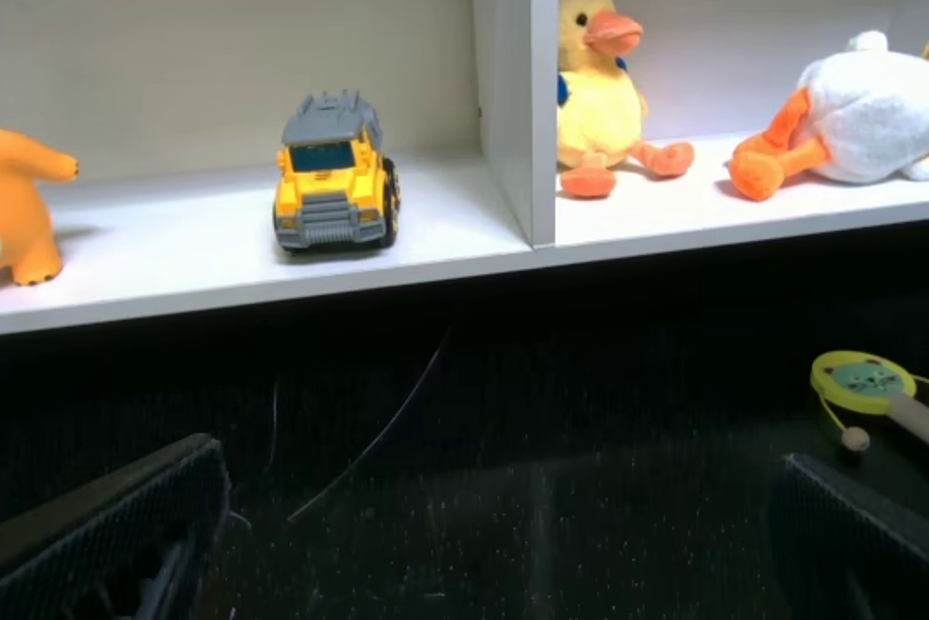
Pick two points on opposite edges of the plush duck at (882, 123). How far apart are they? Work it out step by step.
Physical size ≈ 8.7 cm
Edge pixels: (869, 32), (890, 174)
Size in pixels = √((890 − 869)² + (174 − 32)²) = 144 px
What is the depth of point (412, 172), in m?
0.414
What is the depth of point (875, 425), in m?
0.296
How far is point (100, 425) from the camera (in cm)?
34.7
